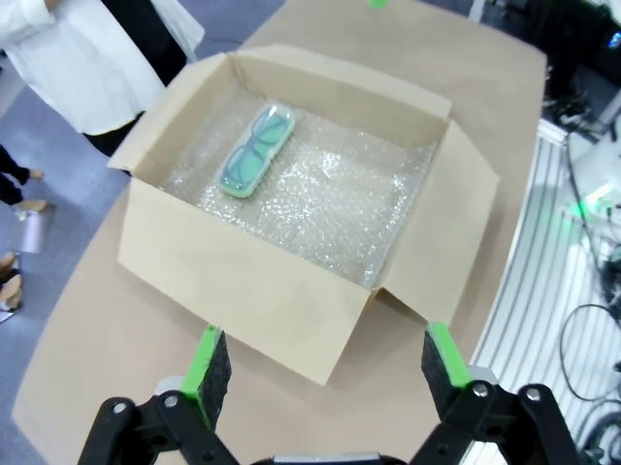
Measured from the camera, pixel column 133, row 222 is 44 cm away.
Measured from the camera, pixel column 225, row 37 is 195 cm away.
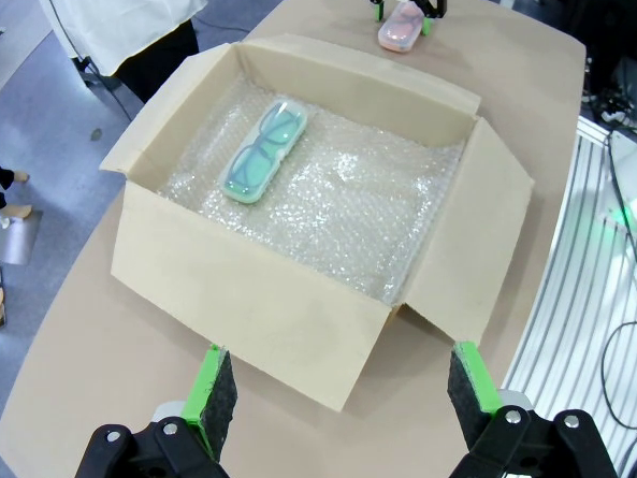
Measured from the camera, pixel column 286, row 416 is 41 cm away.
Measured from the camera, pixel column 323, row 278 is 37 cm away.
